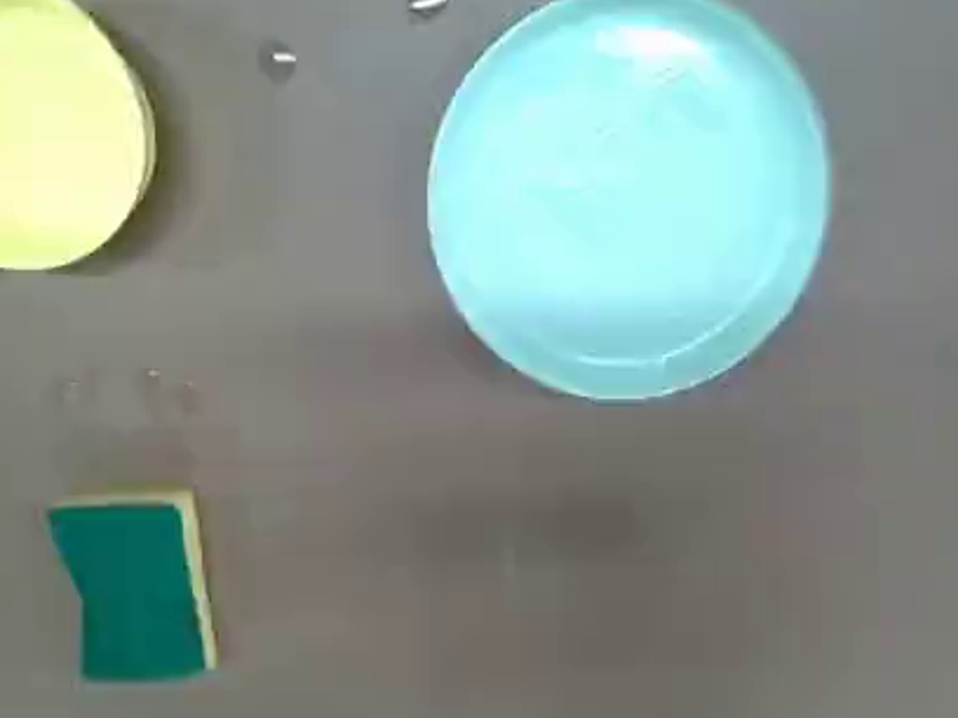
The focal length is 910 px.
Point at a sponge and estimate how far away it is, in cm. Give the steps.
Location: (132, 545)
Opposite edges: (120, 494), (146, 680)
Size in the image = √((146 − 120)² + (680 − 494)²) = 188 px
Physical size ≈ 10.2 cm
Depth = focal length × physical size ÷ size in the image = 910 × 10.2 ÷ 188 = 49.4 cm
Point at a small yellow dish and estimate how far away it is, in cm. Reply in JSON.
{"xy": [8, 127], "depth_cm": 41.3}
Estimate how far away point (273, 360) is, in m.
0.460
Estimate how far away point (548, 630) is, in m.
0.514
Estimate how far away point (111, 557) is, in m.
0.464
